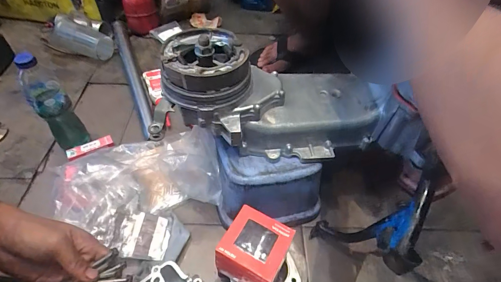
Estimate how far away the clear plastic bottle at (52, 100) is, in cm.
60.0
